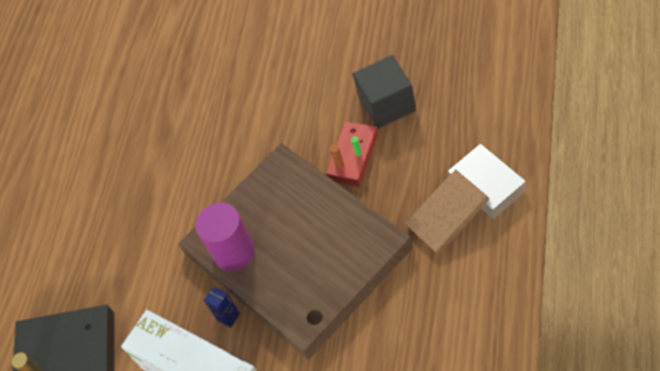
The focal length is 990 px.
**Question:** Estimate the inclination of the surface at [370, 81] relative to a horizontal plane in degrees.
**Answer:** approximately 0°

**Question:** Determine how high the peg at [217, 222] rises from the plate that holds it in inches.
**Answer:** approximately 3 inches

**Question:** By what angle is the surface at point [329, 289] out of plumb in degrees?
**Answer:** approximately 90°

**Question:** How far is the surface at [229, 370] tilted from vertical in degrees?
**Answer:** approximately 90°

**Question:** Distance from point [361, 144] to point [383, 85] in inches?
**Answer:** approximately 3 inches

